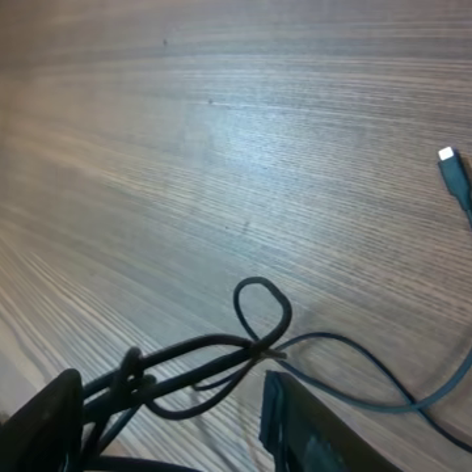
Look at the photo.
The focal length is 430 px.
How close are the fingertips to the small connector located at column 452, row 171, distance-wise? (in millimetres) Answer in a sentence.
From the end effector fingertips to the small connector located at column 452, row 171 it is 243 mm.
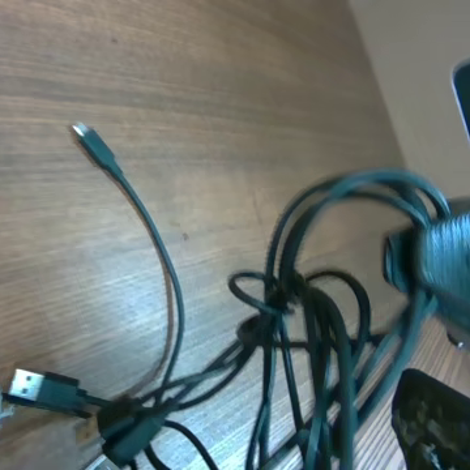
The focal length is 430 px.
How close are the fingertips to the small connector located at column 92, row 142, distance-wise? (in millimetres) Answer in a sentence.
From the end effector fingertips to the small connector located at column 92, row 142 it is 202 mm.
